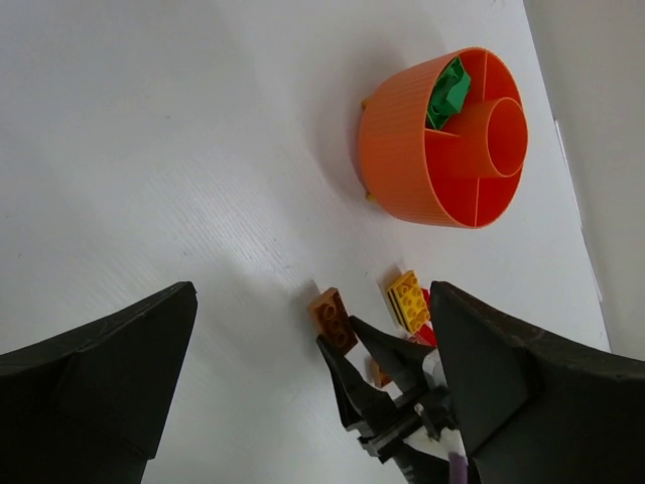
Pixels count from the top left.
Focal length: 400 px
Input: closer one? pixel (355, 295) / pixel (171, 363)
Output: Pixel (171, 363).
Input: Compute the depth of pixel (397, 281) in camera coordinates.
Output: Around 40.9 centimeters.
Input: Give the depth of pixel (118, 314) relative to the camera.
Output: Around 11.0 centimeters.
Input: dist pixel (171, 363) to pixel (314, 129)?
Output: Around 26.0 centimeters.
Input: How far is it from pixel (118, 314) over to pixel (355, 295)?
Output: Around 29.7 centimeters.
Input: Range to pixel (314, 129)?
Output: Around 34.3 centimeters.
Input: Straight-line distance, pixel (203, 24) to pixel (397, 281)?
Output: Around 28.4 centimeters.
